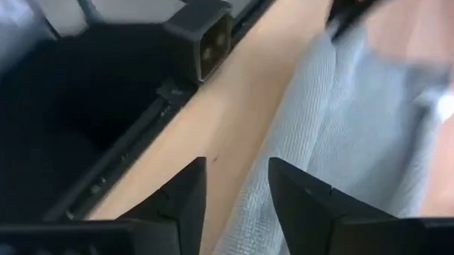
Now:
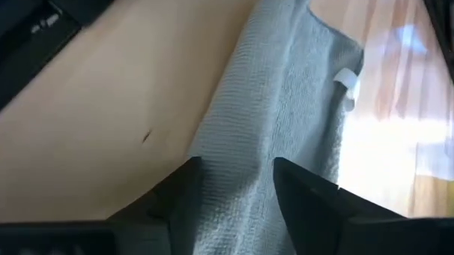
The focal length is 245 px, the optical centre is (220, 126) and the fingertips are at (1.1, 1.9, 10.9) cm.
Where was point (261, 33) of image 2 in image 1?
[296, 90]
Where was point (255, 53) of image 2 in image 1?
[291, 105]
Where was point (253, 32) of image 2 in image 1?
[291, 90]
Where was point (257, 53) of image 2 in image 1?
[293, 105]
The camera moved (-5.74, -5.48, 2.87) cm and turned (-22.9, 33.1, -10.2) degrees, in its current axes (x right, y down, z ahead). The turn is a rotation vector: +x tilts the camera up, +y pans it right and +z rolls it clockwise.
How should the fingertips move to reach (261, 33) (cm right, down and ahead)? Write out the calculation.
Same point in image 1: (296, 90)
Lens distortion: small
Without the rotation = (296, 90) rotated by (22.9, -33.1, 10.2) degrees = (166, -20)
Shift in x = 166 - 261 = -95 px
Pixels from centre = 166 - 220 = -54 px
Depth = (focal length × move right - pixels from centre × move ahead) / shift = (245 × (-5.74) - (-54) × 2.87) / (-95) = (-1406.3 - (-154.98)) / (-95) = -1251.32 / (-95) = 13.2 cm
Right of the camera = (x - centre x) × depth / focal length = (261 - 220) × 13.2 / 245 = 2.2 cm
Down from the camera = (y - centre y) × depth / focal length = (33 - 126) × 13.2 / 245 = -5.0 cm
Offset = (right, down, depth) - fingertips = (2.2, -5.0, 13.2) - (1.1, 1.9, 10.9) = (1.1, -6.9, 2.3) cm
Would the fingertips close on that exact spot? no
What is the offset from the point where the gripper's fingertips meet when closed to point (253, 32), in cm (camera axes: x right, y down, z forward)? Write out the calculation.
Same point in image 1: (291, 90)
Lens distortion: small
Without the rotation = (291, 90) rotated by (22.9, -33.1, 10.2) degrees = (160, -22)
Shift in x = 160 - 253 = -93 px
Pixels from centre = 160 - 220 = -60 px
Depth = (focal length × move right - pixels from centre × move ahead) / shift = (245 × (-5.74) - (-60) × 2.87) / (-93) = (-1406.3 - (-172.2)) / (-93) = -1234.1 / (-93) = 13.3 cm
Right of the camera = (x - centre x) × depth / focal length = (253 - 220) × 13.3 / 245 = 1.8 cm
Down from the camera = (y - centre y) × depth / focal length = (32 - 126) × 13.3 / 245 = -5.1 cm
Offset = (right, down, depth) - fingertips = (1.8, -5.1, 13.3) - (1.1, 1.9, 10.9) = (0.7, -7.0, 2.4) cm
Would the fingertips close on that exact spot? no
